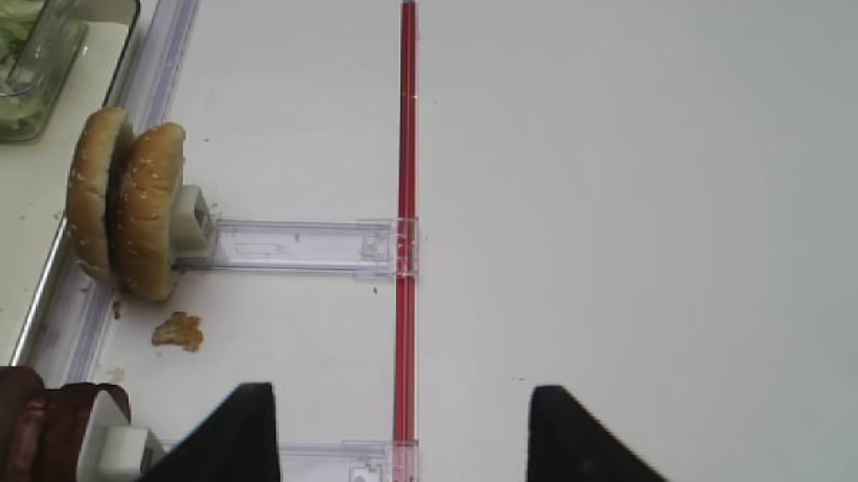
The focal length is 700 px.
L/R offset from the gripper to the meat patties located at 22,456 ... Left by 14.6 centimetres.
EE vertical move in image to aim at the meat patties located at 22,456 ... Down.
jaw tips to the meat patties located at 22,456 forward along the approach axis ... 12.4 centimetres.
